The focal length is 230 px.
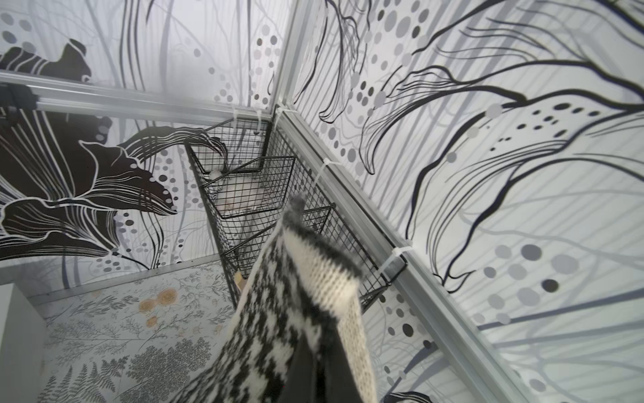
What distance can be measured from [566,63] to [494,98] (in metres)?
0.042

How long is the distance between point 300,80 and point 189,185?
1.037 ft

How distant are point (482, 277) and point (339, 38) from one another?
1.098ft

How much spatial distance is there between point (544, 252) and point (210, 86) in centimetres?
47.1

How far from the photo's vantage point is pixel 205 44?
0.344 m

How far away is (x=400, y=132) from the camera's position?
265 millimetres

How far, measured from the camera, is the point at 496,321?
208 millimetres

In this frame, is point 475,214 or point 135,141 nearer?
point 475,214

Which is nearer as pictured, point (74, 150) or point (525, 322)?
point (525, 322)

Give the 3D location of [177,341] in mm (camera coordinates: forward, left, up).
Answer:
(494, 311, -285)

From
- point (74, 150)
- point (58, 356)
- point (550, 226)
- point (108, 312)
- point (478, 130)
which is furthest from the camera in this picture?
point (108, 312)

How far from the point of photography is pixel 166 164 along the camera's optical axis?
0.440 metres

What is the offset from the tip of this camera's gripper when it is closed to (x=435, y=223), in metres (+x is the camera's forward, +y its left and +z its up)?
(0.149, -0.126, 0.028)

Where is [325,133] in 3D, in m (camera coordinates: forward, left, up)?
(0.371, -0.011, 0.105)

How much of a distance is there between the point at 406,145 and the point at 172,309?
0.600 m

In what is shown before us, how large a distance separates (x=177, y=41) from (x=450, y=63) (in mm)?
360

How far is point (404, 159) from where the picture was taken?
26.5 cm

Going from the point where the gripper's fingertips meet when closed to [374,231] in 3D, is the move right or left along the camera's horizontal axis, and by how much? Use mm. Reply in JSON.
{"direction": "right", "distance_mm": 66}

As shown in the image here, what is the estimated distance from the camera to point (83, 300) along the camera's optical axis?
0.482 m

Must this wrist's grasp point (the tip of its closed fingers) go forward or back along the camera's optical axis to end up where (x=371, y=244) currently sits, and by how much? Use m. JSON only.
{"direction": "forward", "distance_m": 0.182}

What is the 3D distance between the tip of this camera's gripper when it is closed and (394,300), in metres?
0.237

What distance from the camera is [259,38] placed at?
14.71 inches

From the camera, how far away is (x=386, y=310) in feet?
1.017

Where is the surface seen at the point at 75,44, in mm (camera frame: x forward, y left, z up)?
(279, 302, 182)

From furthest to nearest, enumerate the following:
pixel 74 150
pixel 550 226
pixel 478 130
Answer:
pixel 74 150
pixel 478 130
pixel 550 226

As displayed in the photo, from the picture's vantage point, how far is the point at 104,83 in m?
0.316

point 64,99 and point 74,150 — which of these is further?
point 74,150
